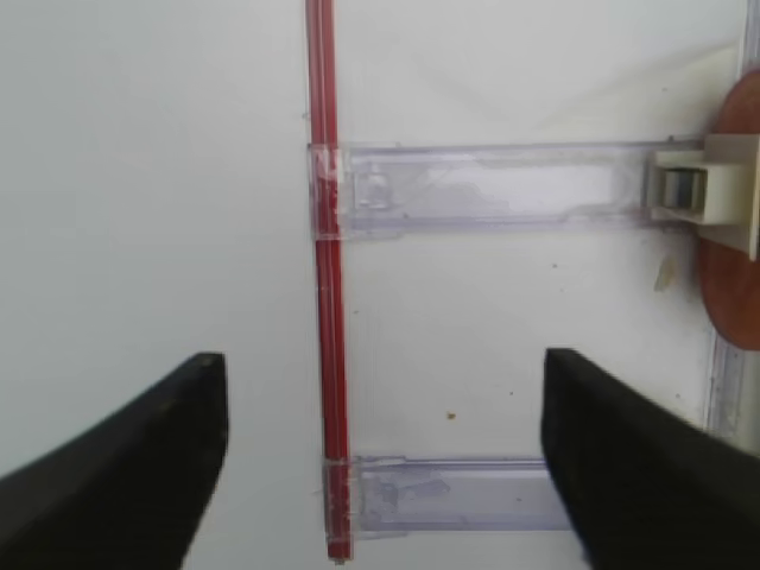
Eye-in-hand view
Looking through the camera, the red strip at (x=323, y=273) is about 0.246 m away.
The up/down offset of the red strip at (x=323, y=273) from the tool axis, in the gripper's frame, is 0.026 m down.
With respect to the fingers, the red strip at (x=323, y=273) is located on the left.
